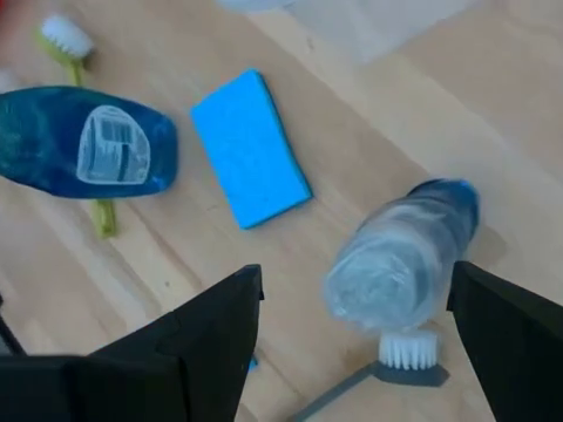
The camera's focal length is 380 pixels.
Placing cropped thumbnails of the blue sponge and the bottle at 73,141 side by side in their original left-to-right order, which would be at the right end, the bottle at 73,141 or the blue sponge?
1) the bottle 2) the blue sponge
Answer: 2)
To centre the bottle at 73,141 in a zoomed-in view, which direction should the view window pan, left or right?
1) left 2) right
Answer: 1)
